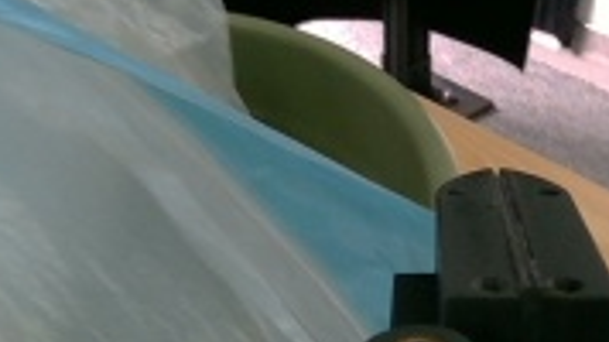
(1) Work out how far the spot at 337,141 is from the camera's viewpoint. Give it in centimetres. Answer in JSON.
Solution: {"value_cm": 23.6}
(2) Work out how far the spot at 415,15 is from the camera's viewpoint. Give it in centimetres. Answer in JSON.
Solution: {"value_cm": 166.7}
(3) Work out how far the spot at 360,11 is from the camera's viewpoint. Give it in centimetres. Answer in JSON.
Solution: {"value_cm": 169.4}
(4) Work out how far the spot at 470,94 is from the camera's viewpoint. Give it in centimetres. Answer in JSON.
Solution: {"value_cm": 182.7}
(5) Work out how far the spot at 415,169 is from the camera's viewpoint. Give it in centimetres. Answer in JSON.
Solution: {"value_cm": 18.6}
